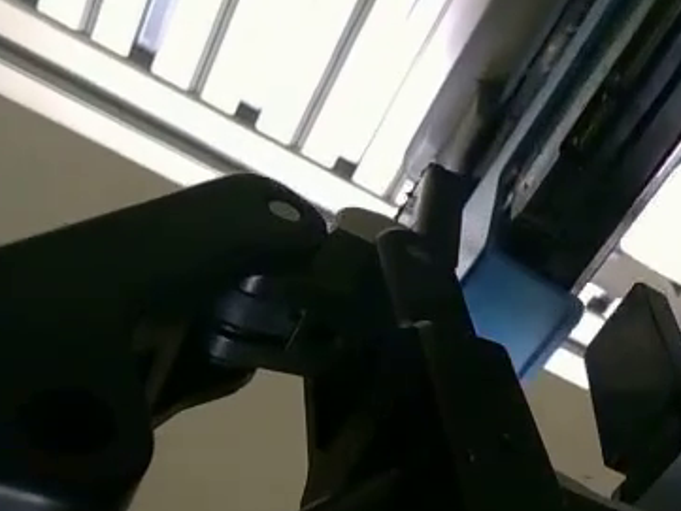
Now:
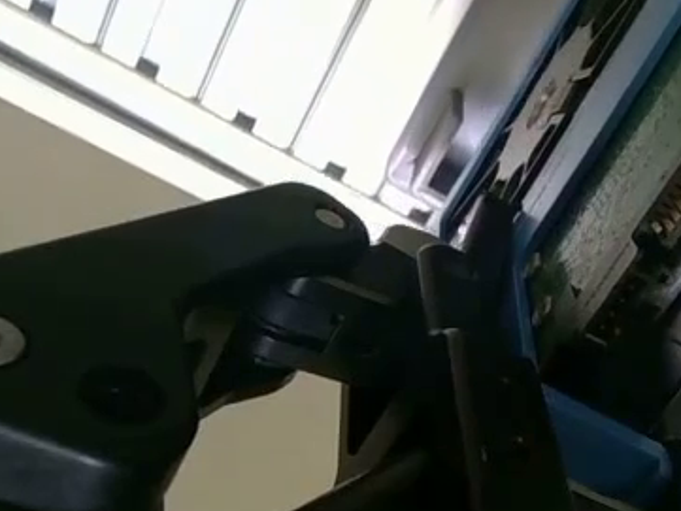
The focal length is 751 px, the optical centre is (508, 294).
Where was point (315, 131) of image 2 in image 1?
[322, 126]
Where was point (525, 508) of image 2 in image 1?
on the gripper
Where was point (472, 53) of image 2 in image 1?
[494, 46]
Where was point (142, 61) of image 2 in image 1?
[135, 50]
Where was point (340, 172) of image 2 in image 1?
[351, 169]
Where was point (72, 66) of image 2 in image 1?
[60, 54]
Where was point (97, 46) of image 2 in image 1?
[86, 33]
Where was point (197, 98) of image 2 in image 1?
[194, 91]
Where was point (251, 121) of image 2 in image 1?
[255, 114]
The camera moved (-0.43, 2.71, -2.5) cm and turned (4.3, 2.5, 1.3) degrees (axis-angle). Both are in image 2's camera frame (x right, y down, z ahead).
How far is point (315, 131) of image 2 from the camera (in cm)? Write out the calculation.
In image 1: (322, 126)
Lens distortion: small
Without the rotation = (322, 126) rotated by (-4.3, -2.5, -1.3) degrees = (286, 187)
Parallax in y = 187 - 131 = 56 px
Pixels from centre = 187 - 294 = -107 px
Depth = (focal length * move down - pixels from centre * move ahead) / parallax = (751 * 2.71 - (-107) * (-2.5)) / 56 = (2035.21 - 267.5) / 56 = 1767.71 / 56 = 31.6 cm
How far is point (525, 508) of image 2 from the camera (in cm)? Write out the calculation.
In image 1: it moves with the camera, so can't triangulate
Estimated depth: about 7.6 cm
